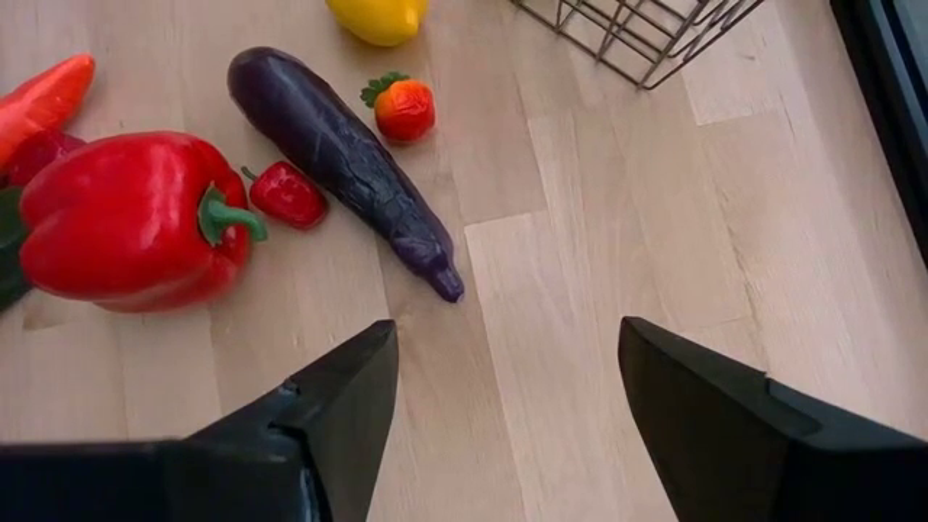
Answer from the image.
Prompt: Which would a vertical shutter slit moving right-to-left across the frame expose last, the small strawberry at pixel (403, 106) or the red pepper at pixel (123, 218)?
Response: The red pepper

Prompt: Which of right or left would make the claim 'the small strawberry at pixel (403, 106) isn't on the gripper's ___' a lie, judging by the camera view?
Response: Left

Prompt: If a tool sits on the right side of the purple eggplant at pixel (340, 152) in the camera's view and pushes it sideways, will the purple eggplant at pixel (340, 152) move away from the gripper?
Response: Yes

Prompt: To nest the red pepper at pixel (123, 218) onto the purple eggplant at pixel (340, 152), which horizontal direction must the red pepper at pixel (123, 218) move as the camera sees it: left or right?
Response: Right

Prompt: Rotating the picture 90 degrees counterclockwise, which would sit farther left, the small strawberry at pixel (403, 106) or the red pepper at pixel (123, 218)?
Response: The small strawberry

